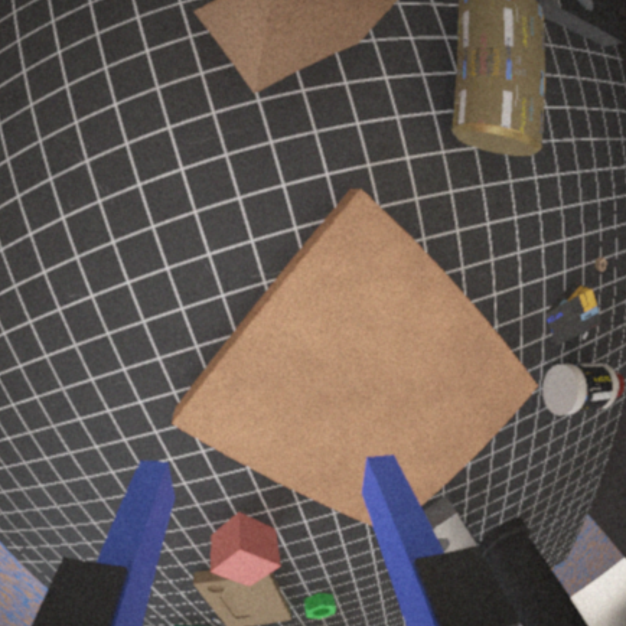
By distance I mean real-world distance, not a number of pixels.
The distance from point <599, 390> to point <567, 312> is 9.2cm.
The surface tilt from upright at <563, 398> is 0 deg.
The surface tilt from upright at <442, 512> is 1 deg.
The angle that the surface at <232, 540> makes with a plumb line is 0 deg.
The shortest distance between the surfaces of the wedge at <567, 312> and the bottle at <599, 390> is 2.0cm.
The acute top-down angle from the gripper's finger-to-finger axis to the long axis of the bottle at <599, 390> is 4 deg.
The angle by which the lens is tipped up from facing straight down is 21 deg.
